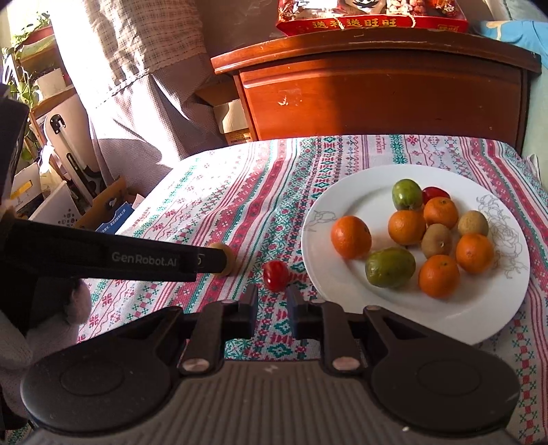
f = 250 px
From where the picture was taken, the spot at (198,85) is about 52.7 cm away.
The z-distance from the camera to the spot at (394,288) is 16.0 cm.
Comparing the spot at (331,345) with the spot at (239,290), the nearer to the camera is the spot at (331,345).
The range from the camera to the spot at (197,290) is 21.4 cm.
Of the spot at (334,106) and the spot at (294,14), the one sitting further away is the spot at (294,14).
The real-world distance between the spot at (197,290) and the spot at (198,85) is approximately 52.1 cm.
